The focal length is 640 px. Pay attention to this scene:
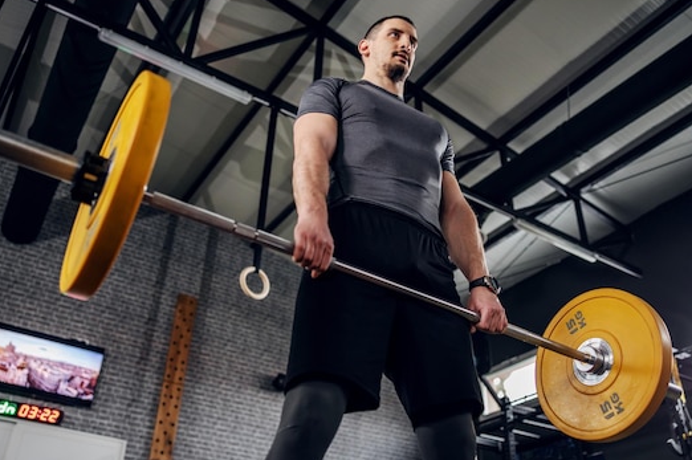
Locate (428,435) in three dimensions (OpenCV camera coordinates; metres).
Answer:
(0.15, 0.36, 1.13)

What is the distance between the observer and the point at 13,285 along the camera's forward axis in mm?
5440

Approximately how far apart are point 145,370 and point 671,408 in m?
4.37

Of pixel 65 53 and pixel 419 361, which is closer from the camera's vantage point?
pixel 419 361

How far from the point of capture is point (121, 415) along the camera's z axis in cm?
548

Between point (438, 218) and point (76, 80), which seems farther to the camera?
point (76, 80)

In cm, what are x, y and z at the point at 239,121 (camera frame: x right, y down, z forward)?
(-98, -99, 584)

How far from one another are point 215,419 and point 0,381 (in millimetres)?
1851

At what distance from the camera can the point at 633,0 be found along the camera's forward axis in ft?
15.5

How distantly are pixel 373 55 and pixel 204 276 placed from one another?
530 cm

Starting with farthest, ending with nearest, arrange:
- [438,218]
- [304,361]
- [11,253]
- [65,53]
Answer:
[11,253] > [65,53] > [438,218] > [304,361]

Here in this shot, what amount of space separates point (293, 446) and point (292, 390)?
12cm

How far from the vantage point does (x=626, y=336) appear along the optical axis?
1.68 m

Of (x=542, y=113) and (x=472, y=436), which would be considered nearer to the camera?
(x=472, y=436)

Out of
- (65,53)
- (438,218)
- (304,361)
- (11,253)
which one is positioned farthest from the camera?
(11,253)

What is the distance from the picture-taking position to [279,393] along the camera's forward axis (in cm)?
649

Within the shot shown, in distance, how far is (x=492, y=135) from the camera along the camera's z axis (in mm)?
5971

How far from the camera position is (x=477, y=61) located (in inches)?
207

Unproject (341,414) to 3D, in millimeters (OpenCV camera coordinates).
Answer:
(-8, 302, 1042)

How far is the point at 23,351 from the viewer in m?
5.24

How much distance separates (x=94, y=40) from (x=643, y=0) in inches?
153

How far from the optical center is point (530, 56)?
17.0 ft

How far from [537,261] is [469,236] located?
631 cm
